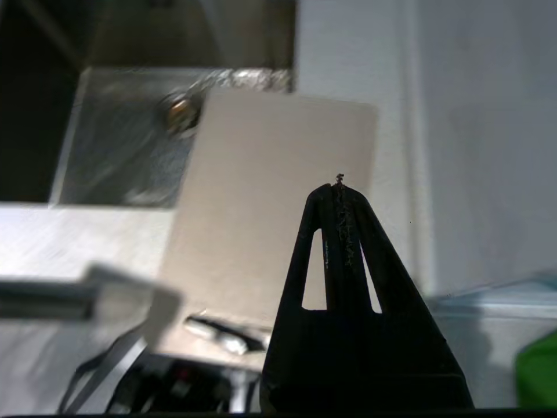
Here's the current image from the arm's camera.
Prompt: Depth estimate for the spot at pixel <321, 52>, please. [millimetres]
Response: 591 mm, roughly.

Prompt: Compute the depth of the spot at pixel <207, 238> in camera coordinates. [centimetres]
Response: 49.7 cm from the camera.

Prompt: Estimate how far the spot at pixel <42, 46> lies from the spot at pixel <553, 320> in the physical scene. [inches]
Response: roughly 38.2 in

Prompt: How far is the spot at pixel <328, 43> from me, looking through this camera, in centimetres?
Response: Roughly 59.7 cm.

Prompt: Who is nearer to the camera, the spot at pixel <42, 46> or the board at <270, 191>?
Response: That would be the board at <270, 191>.

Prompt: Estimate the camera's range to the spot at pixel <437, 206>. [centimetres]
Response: About 39.8 cm from the camera.

